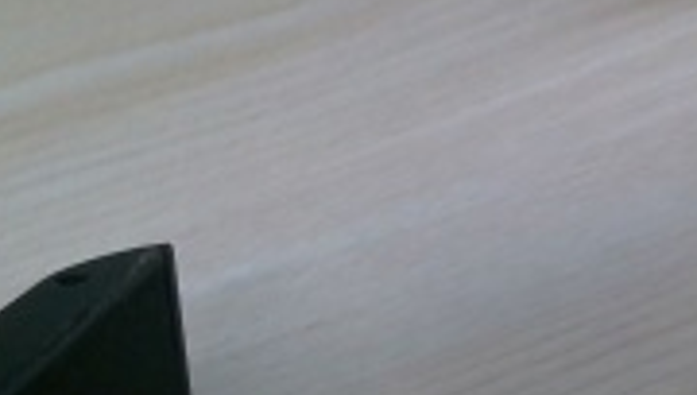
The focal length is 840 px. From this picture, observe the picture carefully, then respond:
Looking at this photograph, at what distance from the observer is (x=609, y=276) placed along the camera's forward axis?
0.379 ft

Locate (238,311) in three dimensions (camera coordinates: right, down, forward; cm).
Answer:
(-1.5, 1.6, 12.1)

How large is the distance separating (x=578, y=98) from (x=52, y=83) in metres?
0.082

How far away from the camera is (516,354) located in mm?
112

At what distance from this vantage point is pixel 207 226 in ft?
0.420

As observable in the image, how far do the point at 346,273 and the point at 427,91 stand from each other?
1.32 inches

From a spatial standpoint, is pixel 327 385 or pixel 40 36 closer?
pixel 327 385

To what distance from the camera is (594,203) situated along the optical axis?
0.121 m

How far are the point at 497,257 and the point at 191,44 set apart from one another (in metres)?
0.062

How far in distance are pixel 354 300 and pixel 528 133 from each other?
0.122 ft

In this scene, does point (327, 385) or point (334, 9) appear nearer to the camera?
point (327, 385)

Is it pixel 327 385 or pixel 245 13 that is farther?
pixel 245 13

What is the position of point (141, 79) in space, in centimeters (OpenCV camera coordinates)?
(-3.1, -1.8, 14.2)

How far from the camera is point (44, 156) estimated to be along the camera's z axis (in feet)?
0.451

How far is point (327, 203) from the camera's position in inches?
5.02

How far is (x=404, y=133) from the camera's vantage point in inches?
5.18

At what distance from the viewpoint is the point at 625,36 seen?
13.5 centimetres

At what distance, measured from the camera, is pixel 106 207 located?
132 mm

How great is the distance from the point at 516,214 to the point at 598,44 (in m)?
0.035

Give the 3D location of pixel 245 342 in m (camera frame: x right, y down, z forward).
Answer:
(-0.013, 0.020, 0.119)
